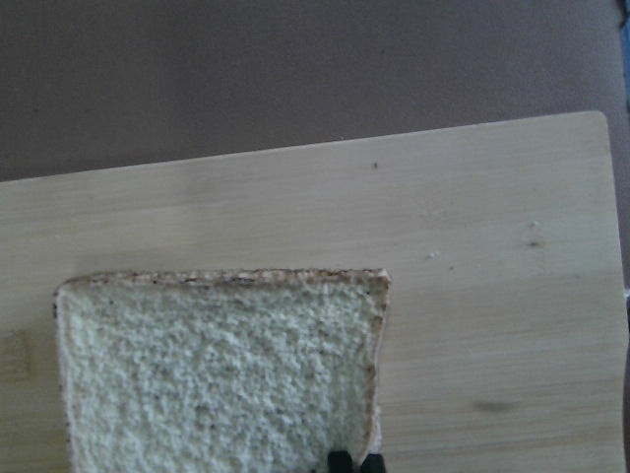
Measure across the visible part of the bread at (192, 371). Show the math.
True size ≈ 10.5 cm
Edges: (60, 371), (375, 371)
Size in pixels = 375 - 60 = 315 px
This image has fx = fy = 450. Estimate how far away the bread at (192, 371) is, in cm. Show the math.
Distance = focal length × true size / size in pixels = 450 × 10.5 / 315 = 15.0 cm
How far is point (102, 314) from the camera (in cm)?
15.0
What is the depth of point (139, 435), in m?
0.15
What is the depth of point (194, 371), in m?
0.15
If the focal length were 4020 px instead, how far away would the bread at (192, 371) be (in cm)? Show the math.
Distance = focal length × true size / size in pixels = 4020 × 10.5 / 315 = 134.0 cm
